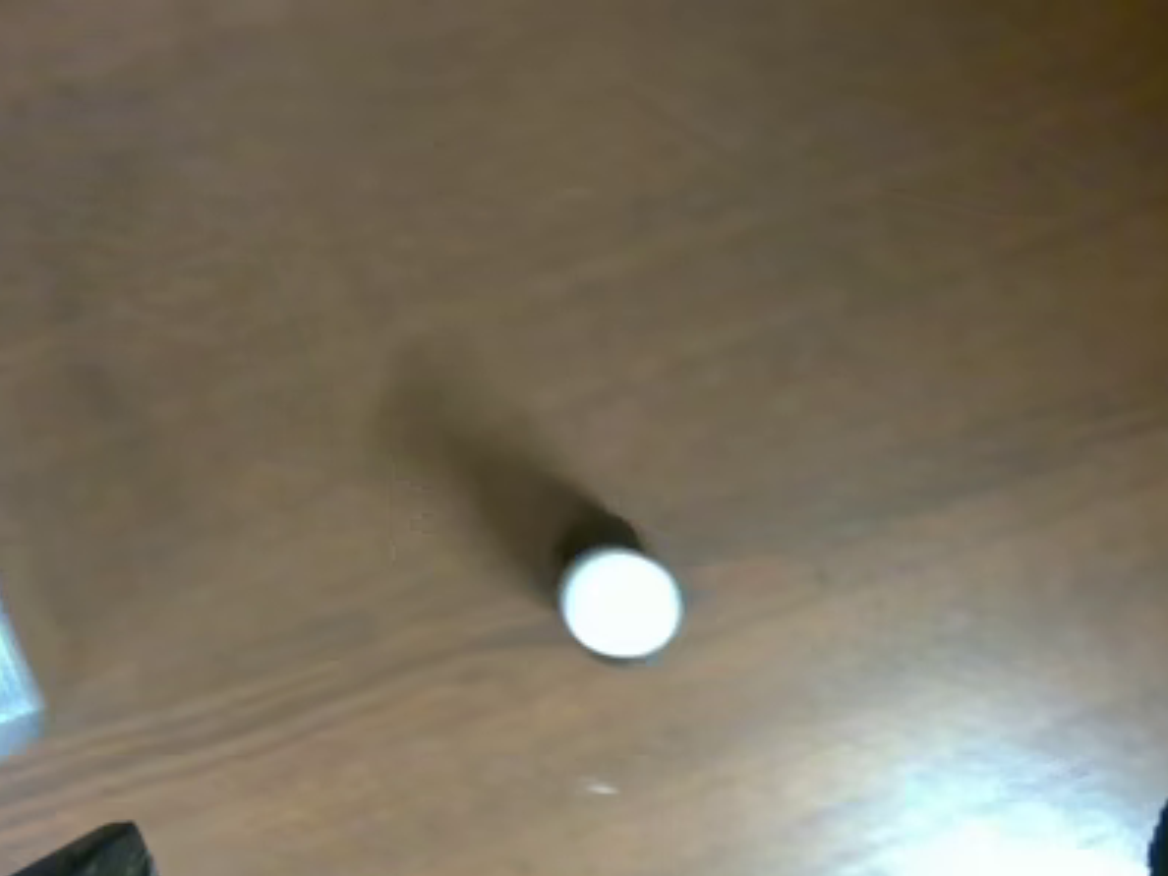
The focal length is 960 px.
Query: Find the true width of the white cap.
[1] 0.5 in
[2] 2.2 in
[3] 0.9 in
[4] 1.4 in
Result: 4
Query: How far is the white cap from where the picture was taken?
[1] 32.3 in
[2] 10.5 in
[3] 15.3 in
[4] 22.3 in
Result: 2
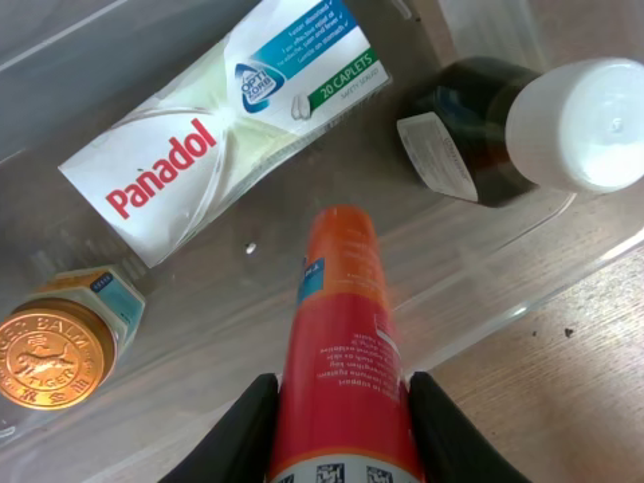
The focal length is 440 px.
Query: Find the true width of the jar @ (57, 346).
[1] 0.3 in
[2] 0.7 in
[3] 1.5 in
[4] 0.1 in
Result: 3
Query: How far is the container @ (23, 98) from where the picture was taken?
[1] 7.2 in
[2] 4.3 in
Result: 1
